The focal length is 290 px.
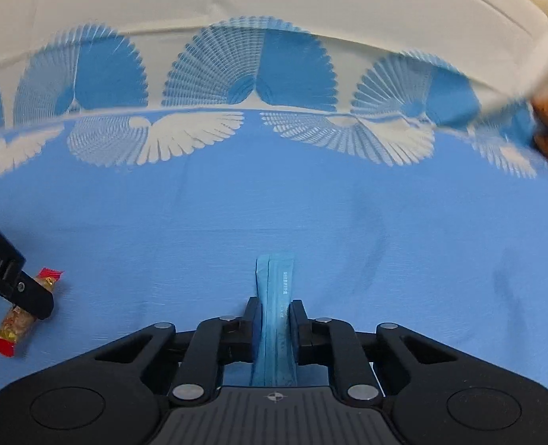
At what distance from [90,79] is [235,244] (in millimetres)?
391

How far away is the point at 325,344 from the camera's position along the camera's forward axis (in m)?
0.088

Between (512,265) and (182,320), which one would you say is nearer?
(182,320)

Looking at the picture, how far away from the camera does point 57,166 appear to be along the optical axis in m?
0.289

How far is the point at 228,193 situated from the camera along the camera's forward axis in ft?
0.844

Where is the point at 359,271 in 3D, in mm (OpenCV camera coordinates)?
(57, 33, 193)

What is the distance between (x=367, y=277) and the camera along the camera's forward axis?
0.188 meters

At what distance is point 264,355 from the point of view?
120 millimetres

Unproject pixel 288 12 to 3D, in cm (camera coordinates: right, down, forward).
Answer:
(2.1, -32.3, 37.0)

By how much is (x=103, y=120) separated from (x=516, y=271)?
0.551 m

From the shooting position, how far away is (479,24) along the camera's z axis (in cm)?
38.4

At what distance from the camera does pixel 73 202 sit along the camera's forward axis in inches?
9.28

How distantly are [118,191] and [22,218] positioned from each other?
0.359 ft

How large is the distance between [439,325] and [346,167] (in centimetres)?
19.6

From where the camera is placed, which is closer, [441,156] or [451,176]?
[451,176]

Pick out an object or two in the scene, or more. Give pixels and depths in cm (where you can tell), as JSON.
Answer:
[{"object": "slim pale-blue stick sachet", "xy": [275, 308], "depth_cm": 14.2}, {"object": "nut bar", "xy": [17, 324]}]

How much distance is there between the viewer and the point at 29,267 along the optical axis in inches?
6.68

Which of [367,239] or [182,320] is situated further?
[367,239]
